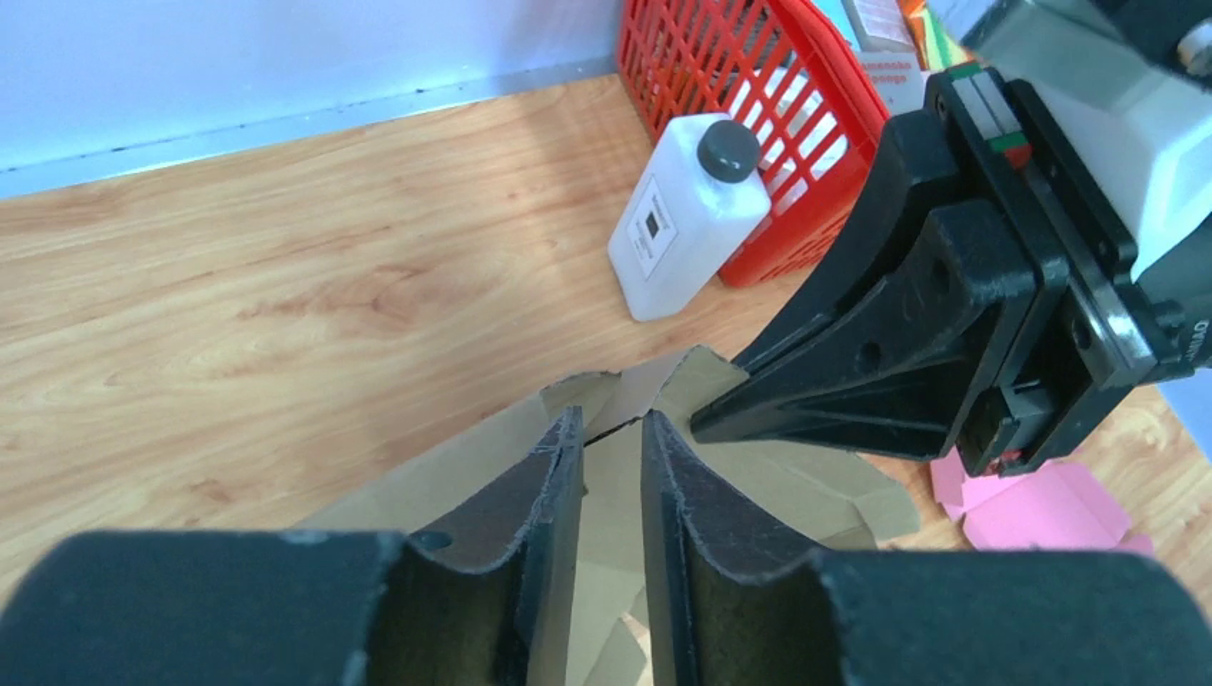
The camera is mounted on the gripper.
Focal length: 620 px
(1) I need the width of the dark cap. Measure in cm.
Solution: 3.5
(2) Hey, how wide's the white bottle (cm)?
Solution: 7.8
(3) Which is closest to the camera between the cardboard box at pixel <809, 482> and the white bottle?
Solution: cardboard box
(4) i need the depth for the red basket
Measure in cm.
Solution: 38.9
